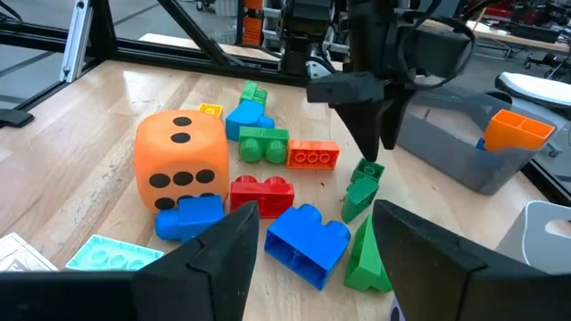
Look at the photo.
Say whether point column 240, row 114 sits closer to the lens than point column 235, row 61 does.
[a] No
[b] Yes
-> b
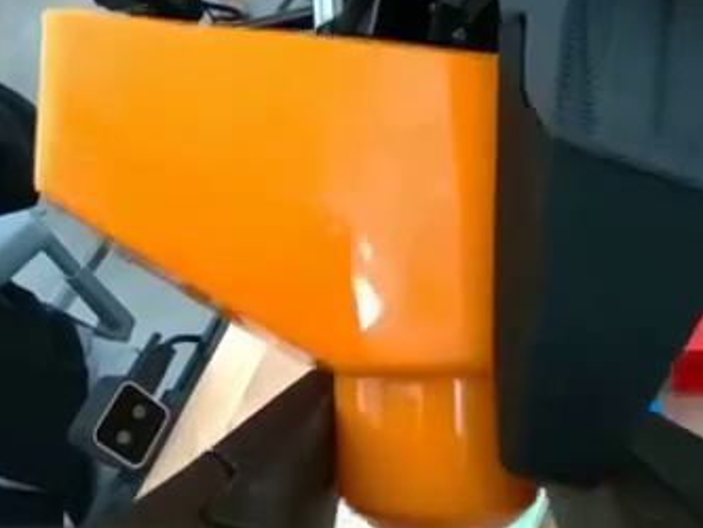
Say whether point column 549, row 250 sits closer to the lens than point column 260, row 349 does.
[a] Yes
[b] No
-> a
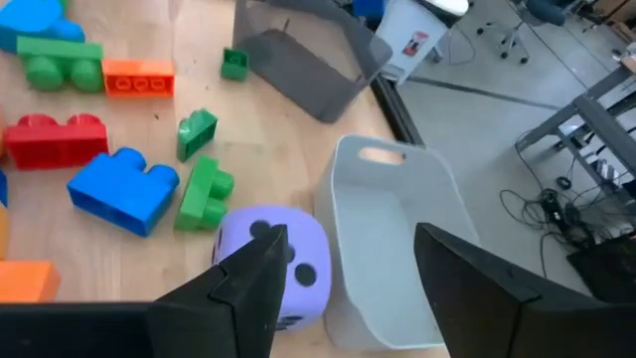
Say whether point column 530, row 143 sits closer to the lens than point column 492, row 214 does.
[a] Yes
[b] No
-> b
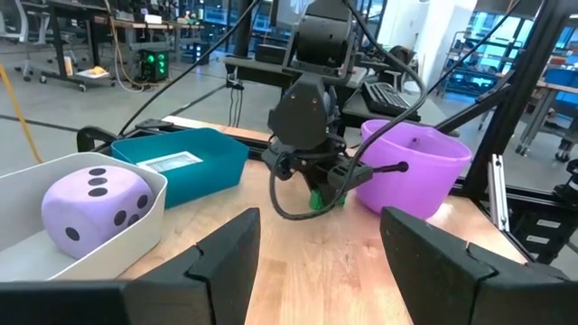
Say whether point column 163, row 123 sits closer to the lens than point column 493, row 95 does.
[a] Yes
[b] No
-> b
